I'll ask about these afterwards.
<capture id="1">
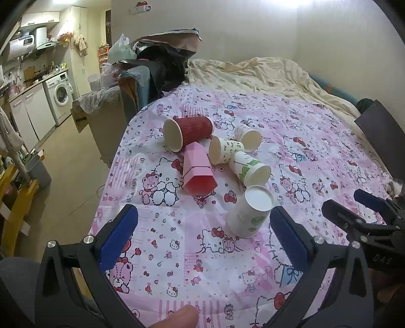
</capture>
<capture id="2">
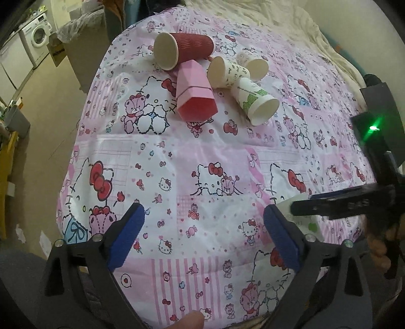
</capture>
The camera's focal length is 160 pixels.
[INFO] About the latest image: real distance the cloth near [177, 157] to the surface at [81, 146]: 18.1 centimeters.
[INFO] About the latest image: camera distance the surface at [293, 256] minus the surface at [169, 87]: -20.9 centimeters.
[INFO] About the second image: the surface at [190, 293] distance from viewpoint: 13.7 centimeters.
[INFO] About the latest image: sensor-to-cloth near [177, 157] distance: 22.9 centimeters.
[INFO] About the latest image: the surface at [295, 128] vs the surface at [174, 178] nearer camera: The surface at [174, 178].
